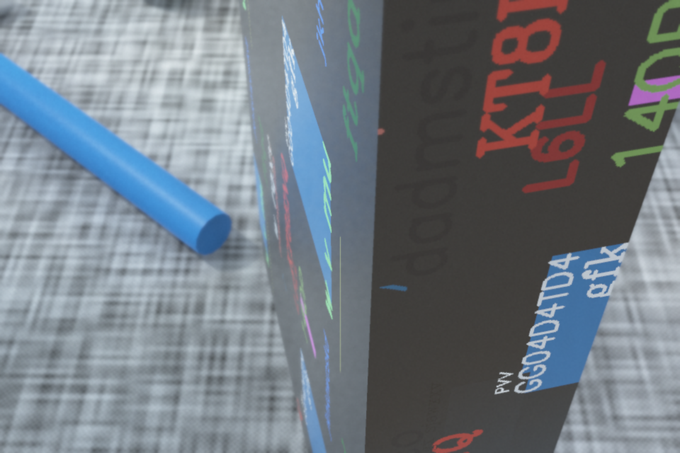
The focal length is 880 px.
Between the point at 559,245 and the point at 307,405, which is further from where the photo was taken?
the point at 307,405

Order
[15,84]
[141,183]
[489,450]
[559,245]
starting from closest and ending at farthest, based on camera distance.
[559,245] → [489,450] → [141,183] → [15,84]

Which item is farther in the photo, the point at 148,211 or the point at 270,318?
the point at 148,211

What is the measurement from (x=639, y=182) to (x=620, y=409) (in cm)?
26.6

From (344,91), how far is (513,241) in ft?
0.137

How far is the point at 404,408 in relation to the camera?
0.199m

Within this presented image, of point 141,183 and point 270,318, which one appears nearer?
point 270,318

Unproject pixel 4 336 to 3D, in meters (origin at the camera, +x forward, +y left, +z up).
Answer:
(0.427, 0.162, -0.053)

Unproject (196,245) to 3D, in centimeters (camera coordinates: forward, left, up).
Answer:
(44.8, 7.3, -1.0)

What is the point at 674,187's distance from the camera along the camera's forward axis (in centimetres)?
49.8

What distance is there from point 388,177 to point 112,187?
0.366 meters

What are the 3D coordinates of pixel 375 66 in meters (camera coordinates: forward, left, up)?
(0.131, -0.005, 0.024)

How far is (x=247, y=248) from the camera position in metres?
0.467

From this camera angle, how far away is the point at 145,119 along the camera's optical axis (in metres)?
0.539

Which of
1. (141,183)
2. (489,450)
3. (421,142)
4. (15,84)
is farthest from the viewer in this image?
(15,84)

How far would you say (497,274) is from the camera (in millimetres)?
171

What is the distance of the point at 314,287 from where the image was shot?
256 mm

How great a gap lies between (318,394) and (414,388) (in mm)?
107

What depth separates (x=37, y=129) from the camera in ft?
1.690

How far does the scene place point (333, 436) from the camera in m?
0.272

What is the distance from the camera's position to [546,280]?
0.176 meters

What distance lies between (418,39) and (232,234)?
1.167 feet

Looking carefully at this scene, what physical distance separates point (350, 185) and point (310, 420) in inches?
7.61
